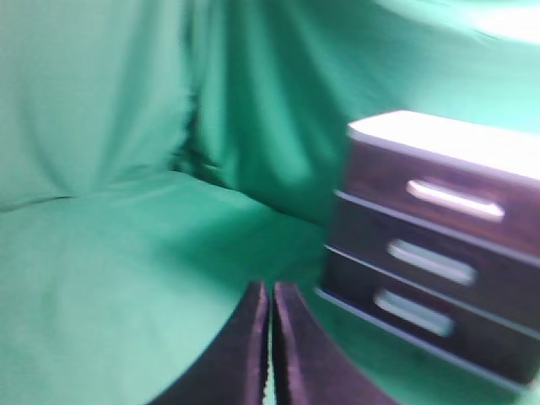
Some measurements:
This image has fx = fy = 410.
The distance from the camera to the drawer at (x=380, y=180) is 57.2 cm.
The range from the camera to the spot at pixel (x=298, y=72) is 89.6 cm.
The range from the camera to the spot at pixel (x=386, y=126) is 62.7 cm.
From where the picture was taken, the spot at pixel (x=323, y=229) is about 93.4 cm away.
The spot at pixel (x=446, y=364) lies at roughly 58.6 cm from the camera.
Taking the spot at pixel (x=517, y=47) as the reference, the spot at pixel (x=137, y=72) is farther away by 31.5 cm.
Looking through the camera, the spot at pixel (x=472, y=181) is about 49.6 cm away.
